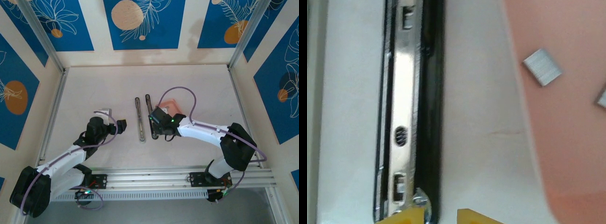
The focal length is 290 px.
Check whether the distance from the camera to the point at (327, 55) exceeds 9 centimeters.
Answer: yep
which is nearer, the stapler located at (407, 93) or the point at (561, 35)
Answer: stapler located at (407, 93)
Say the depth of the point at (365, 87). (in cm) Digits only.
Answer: 16.1
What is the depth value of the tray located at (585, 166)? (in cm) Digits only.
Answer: 15.4
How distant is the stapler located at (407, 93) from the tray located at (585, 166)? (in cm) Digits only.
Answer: 10.1
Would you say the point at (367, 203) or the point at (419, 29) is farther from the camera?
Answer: point at (367, 203)
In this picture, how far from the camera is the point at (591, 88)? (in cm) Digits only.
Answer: 15.6
